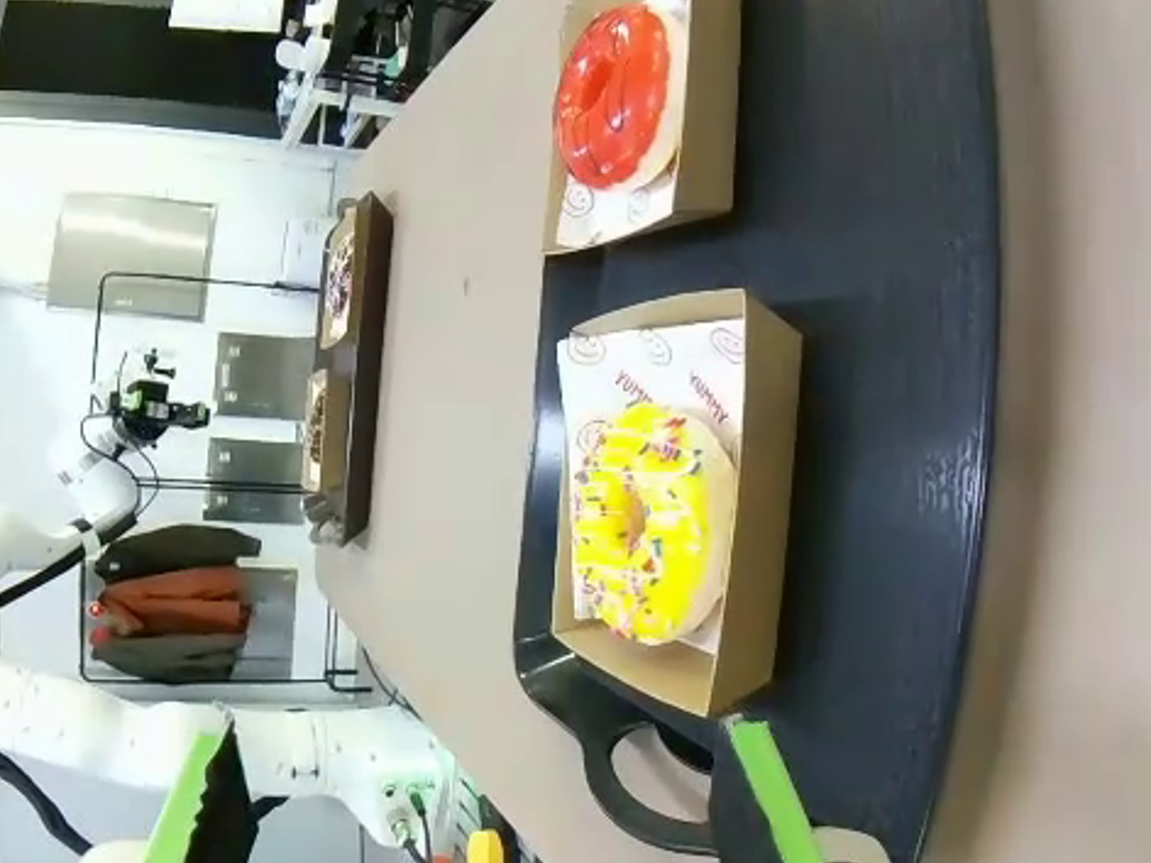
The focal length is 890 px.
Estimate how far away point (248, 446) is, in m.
4.323
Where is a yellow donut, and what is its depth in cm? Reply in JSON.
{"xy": [656, 492], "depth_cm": 32.4}
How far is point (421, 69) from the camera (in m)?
2.973
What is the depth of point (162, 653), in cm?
409.8
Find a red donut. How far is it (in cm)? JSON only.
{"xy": [621, 79], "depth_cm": 35.8}
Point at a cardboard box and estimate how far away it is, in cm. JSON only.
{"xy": [687, 678], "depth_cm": 33.6}
